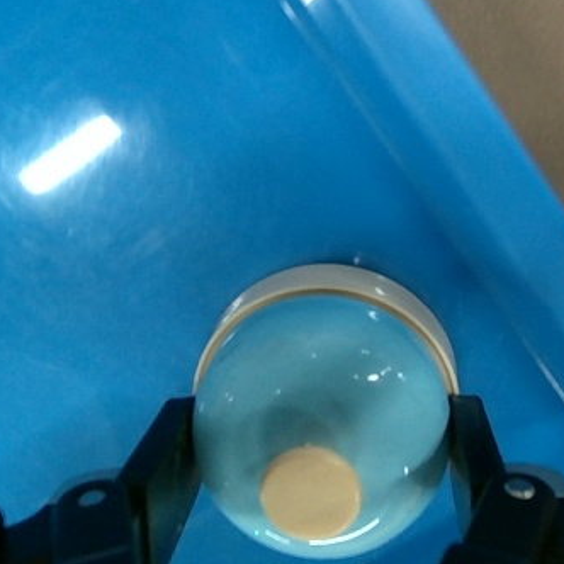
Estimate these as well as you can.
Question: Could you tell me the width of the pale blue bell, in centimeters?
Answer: 5.5 cm

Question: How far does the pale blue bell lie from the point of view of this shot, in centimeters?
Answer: 13.2 cm

